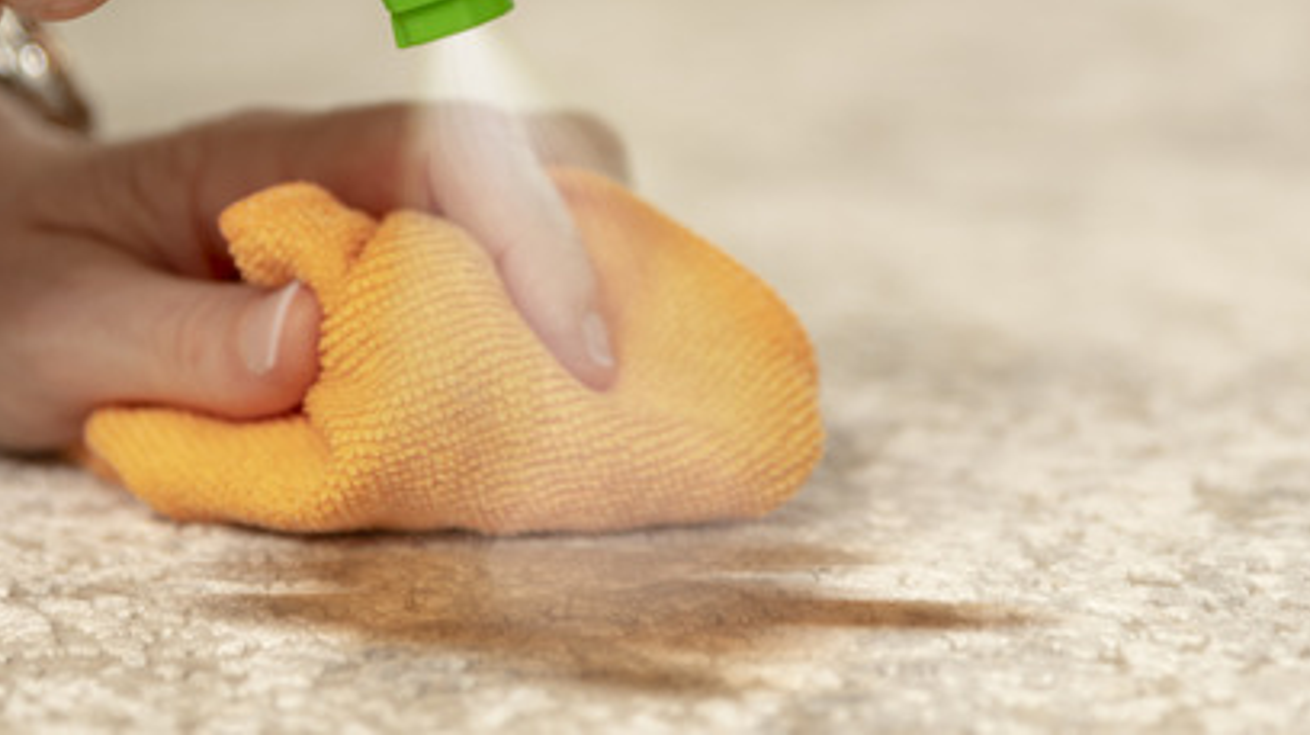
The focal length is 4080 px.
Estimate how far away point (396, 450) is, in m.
0.69
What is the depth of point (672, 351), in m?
0.72
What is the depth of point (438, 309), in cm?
69.6
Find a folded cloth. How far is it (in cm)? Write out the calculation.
Location: (489, 383)
Edges: (91, 422), (810, 377)
Span in pixels = sqrt((810 - 91)^2 + (422 - 377)^2) = 720 px
Actual span: about 12.4 cm
Depth = focal length * actual span / span in pixels = 4080 * 12.4 / 720 = 70.3 cm
